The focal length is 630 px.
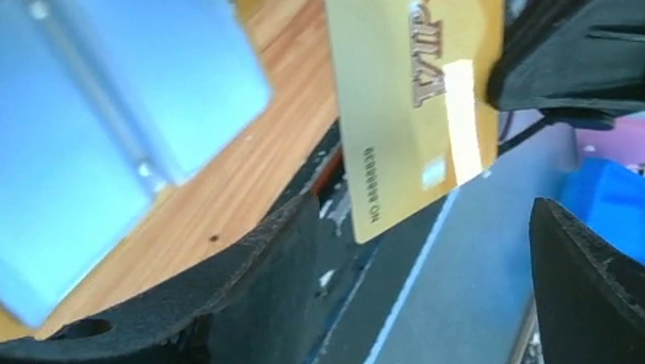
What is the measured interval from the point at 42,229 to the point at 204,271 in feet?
0.47

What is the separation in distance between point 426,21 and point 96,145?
0.14 metres

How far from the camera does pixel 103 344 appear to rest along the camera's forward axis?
6.9 cm

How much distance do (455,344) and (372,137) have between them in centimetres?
44.3

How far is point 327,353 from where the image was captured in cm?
38.6

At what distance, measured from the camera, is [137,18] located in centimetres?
23.1

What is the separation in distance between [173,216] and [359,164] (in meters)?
0.15

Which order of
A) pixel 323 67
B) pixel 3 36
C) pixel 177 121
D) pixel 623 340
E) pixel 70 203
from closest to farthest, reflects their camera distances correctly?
pixel 623 340, pixel 3 36, pixel 70 203, pixel 177 121, pixel 323 67

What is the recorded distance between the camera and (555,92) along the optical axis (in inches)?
7.02

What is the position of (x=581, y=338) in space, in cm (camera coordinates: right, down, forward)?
(4.1, 2.5, 9.6)

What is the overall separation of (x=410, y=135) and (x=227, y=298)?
85 mm

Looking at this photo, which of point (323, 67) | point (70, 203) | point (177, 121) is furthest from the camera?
point (323, 67)

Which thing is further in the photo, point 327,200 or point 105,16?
point 327,200

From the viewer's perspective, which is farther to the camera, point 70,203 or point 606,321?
point 70,203

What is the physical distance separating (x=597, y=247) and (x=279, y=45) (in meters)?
0.24

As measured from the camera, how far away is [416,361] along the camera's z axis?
49.1 cm

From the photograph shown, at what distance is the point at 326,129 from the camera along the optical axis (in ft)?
1.19

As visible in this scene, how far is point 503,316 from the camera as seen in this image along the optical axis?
65.7cm

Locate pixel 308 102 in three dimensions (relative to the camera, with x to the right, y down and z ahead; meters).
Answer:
(-0.006, -0.043, 0.344)

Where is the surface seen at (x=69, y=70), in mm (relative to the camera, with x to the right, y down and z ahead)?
(-83, -38, 224)

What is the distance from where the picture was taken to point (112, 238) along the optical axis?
9.76 inches

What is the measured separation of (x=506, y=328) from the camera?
2.190ft

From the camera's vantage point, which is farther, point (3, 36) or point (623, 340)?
point (3, 36)
